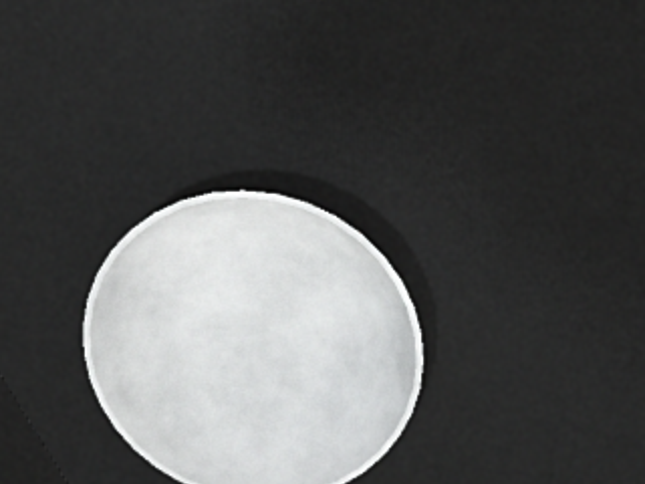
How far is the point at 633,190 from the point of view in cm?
43.2

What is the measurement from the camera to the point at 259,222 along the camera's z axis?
1.455 feet

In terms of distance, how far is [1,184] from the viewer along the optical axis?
0.47 metres

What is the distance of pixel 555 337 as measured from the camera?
1.506 feet

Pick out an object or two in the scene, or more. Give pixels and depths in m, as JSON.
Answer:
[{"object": "bowl", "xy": [252, 345], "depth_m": 0.475}]
